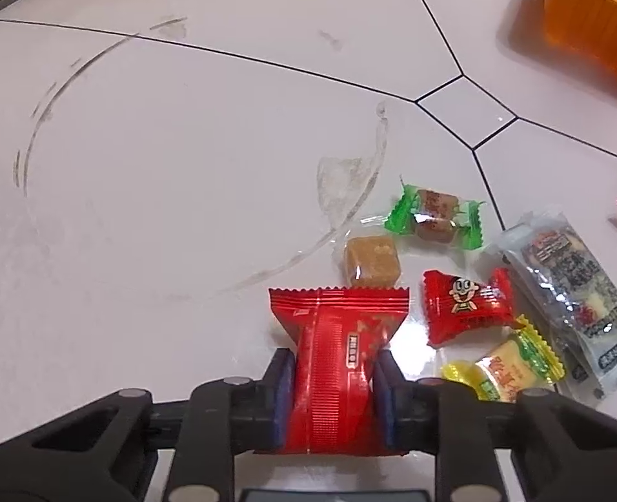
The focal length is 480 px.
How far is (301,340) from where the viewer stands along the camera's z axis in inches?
6.20

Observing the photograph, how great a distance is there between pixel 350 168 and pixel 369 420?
13.9cm

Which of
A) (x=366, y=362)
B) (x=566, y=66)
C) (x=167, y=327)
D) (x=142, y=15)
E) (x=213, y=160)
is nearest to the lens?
(x=366, y=362)

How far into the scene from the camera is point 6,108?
27.5 cm

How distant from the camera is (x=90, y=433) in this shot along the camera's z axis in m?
0.084

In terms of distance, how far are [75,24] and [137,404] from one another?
0.339 meters

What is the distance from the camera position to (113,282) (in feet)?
0.697

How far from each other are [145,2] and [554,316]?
350 millimetres

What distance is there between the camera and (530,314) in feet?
0.638

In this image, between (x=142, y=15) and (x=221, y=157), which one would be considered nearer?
(x=221, y=157)

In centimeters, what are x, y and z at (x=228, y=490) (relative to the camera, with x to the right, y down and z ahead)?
(-1.2, 3.5, 6.5)

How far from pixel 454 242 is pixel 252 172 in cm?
10.5

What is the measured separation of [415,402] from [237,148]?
0.180 m

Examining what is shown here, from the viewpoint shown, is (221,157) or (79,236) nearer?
(79,236)

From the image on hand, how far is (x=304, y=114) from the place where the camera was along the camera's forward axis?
0.260 metres

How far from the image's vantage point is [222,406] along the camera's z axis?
9.3 centimetres

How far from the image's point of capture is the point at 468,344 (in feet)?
0.640

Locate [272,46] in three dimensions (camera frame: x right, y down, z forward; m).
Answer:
(-0.024, -0.131, 0.291)

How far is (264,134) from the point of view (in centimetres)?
25.3

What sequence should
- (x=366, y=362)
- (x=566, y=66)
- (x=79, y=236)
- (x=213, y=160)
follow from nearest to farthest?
(x=366, y=362), (x=79, y=236), (x=213, y=160), (x=566, y=66)

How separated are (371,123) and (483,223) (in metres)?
0.082

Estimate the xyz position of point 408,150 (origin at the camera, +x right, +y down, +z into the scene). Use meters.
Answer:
(0.053, -0.053, 0.247)
